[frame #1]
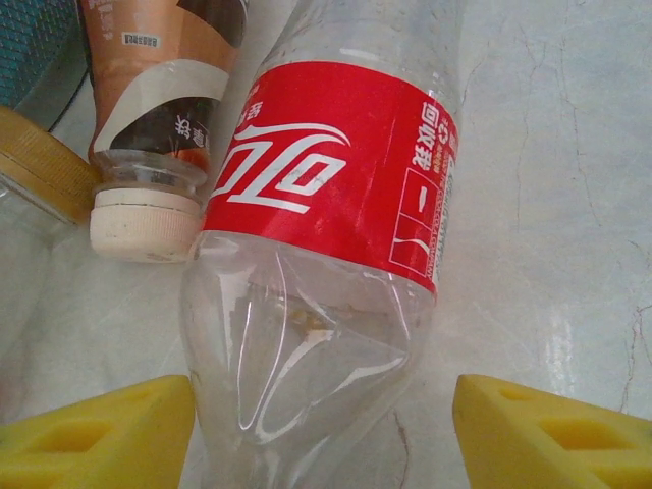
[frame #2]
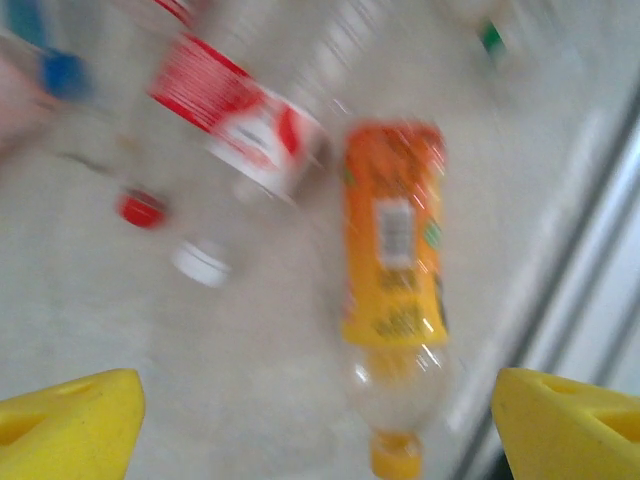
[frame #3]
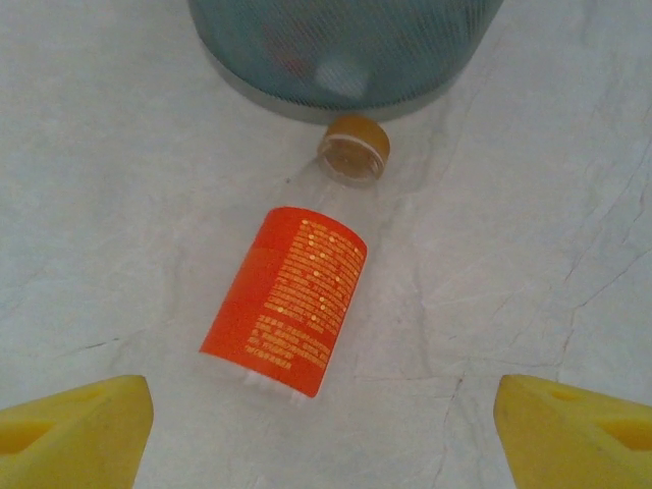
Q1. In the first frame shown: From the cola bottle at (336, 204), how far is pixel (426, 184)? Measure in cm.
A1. Somewhere around 2.3 centimeters.

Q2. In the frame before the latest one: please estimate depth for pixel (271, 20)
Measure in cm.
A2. Roughly 29.2 centimeters from the viewpoint.

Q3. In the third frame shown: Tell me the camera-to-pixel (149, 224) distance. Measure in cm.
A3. Pixel (149, 224) sits about 24.2 centimeters away.

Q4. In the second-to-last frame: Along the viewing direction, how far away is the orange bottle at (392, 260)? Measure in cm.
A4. Looks like 21.0 centimeters.

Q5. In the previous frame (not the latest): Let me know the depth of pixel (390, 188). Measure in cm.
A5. About 21.0 centimeters.

